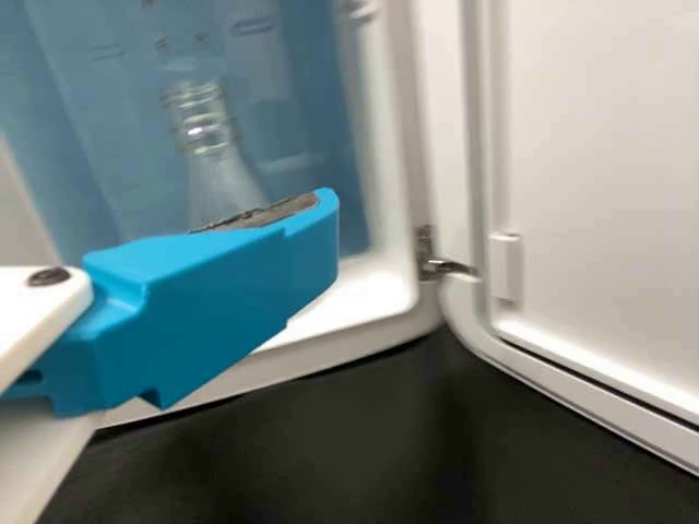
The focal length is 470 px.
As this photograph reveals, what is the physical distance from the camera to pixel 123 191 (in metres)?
0.418

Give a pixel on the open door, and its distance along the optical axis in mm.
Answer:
(591, 163), 180 mm

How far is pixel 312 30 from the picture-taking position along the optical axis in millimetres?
342

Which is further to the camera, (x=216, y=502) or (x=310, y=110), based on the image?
(x=310, y=110)

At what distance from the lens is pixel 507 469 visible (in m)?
0.210

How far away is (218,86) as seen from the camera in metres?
0.398

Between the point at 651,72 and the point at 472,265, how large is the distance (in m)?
0.112

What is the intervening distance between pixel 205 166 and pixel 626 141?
341 mm

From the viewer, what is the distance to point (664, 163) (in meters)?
0.160

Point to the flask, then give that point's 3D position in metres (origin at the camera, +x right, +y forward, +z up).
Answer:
(214, 163), at (-0.116, 0.424, 0.089)

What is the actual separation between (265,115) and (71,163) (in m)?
0.159

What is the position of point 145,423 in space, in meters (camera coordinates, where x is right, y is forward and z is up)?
(-0.115, 0.277, -0.093)

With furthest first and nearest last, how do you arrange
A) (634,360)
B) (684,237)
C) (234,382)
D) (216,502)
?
1. (234,382)
2. (216,502)
3. (634,360)
4. (684,237)

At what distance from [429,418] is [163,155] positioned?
1.029 ft

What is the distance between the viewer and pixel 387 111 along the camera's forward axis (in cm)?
24.4

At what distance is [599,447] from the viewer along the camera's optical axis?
21.2cm

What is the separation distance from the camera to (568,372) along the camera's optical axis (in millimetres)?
220

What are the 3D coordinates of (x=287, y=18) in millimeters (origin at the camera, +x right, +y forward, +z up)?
(-45, 382, 195)

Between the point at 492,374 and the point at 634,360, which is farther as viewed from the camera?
the point at 492,374
